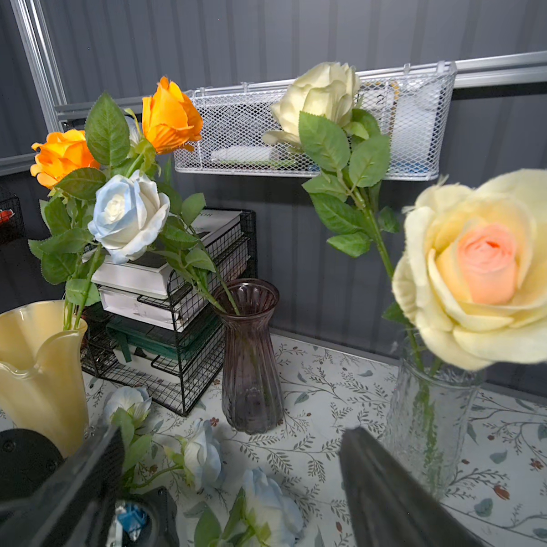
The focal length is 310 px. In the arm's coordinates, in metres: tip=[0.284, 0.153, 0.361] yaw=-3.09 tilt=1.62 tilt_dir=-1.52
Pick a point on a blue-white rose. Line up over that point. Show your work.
Blue-white rose: pixel (130, 211)
Where the gripper would land: below the picture
Error right in the picture ≈ -0.095 m
Error up in the picture ≈ 0.208 m
Picture right, in the arm's axes = (cos(yaw), sin(yaw)) = (cos(-3.09), sin(-3.09)) = (-0.999, -0.052)
Picture up, in the arm's axes = (-sin(yaw), cos(yaw)) = (0.052, -0.999)
Move = error right × picture right + error up × picture up = -0.095 × (-0.999, -0.052) + 0.208 × (0.052, -0.999) = (0.106, -0.203) m
Goal = tip + move = (0.284, 0.153) + (0.106, -0.203) = (0.390, -0.050) m
Length of the move = √(0.106² + (-0.203)²) = 0.229 m
Lined up to begin with (within 0.02 m)? 0.229 ≥ 0.02, so no
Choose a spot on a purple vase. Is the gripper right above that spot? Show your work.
Purple vase: pixel (252, 382)
Where the gripper would land: below the picture
Error right in the picture ≈ 0.006 m
Error up in the picture ≈ 0.272 m
Picture right, in the arm's axes = (cos(yaw), sin(yaw)) = (cos(-3.09), sin(-3.09)) = (-0.999, -0.052)
Picture up, in the arm's axes = (-sin(yaw), cos(yaw)) = (0.052, -0.999)
Move = error right × picture right + error up × picture up = 0.006 × (-0.999, -0.052) + 0.272 × (0.052, -0.999) = (0.008, -0.272) m
Goal = tip + move = (0.284, 0.153) + (0.008, -0.272) = (0.292, -0.119) m
Length of the move = √(0.008² + (-0.272)²) = 0.272 m
Lined up (within 0.02 m)? 0.272 ≥ 0.02, so no
